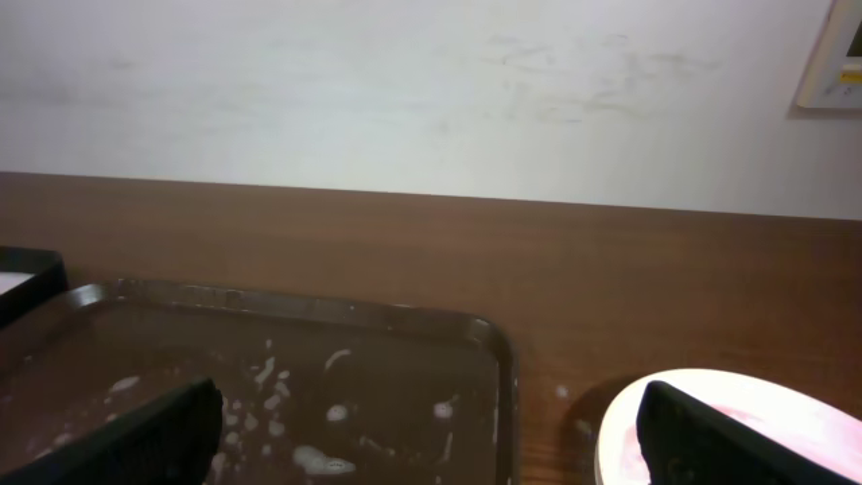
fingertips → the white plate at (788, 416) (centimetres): 31
